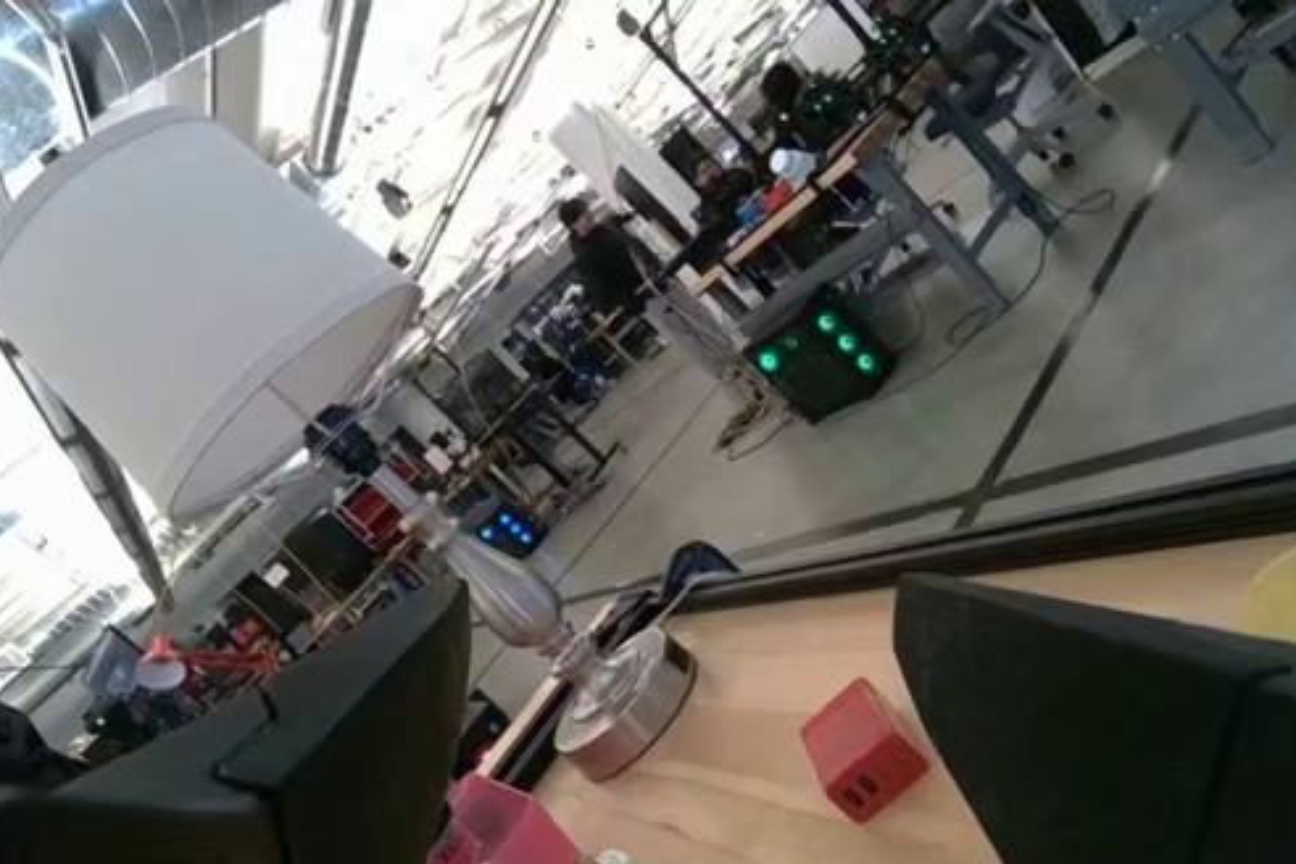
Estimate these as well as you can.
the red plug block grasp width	0.045 meters
